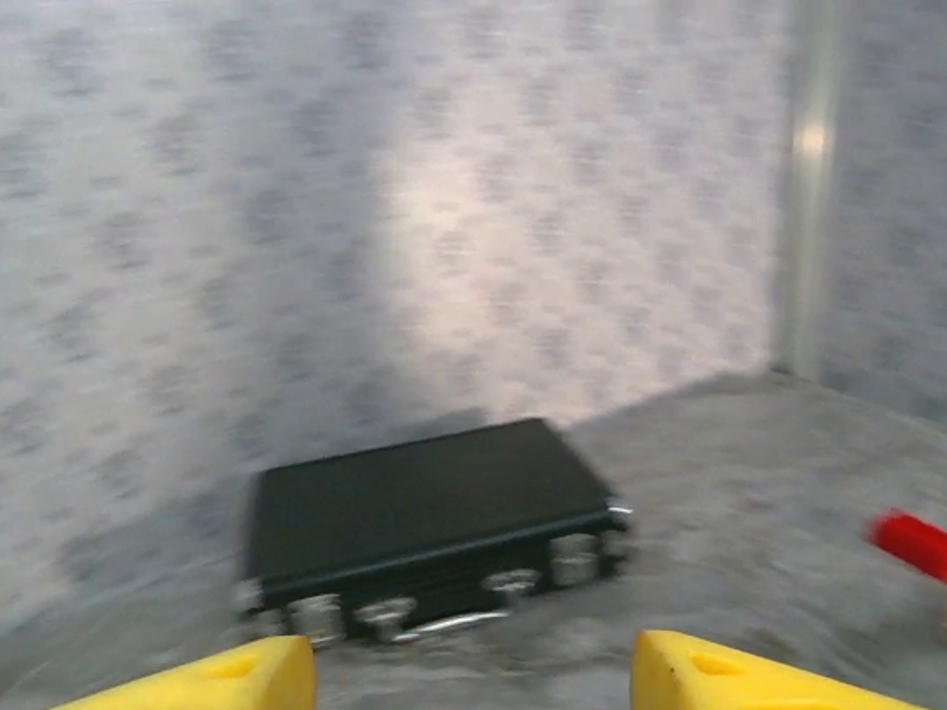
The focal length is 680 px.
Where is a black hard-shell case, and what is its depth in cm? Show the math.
Location: (425, 519)
Edges: (240, 574), (621, 499)
Size in the image = sqrt((621 - 240)**2 + (574 - 499)**2) = 388 px
True size ~ 28.5 cm
Distance from the camera = focal length * true size / size in the image = 680 * 28.5 / 388 = 49.9 cm
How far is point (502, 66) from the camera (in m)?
0.65
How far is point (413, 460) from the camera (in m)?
0.61
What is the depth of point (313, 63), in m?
0.57
